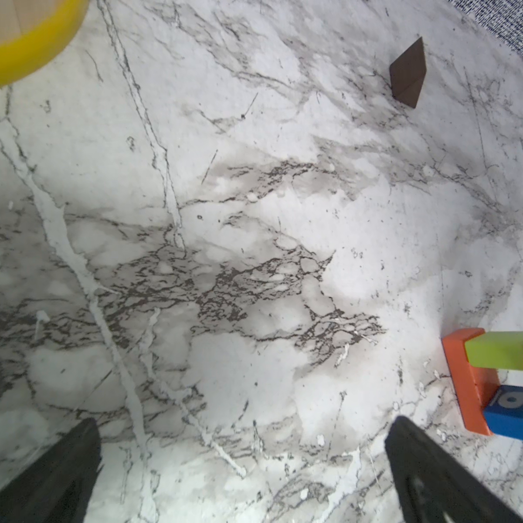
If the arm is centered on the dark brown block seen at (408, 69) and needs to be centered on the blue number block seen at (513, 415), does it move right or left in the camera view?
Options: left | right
right
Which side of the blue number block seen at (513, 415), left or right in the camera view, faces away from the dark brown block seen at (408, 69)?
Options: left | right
right
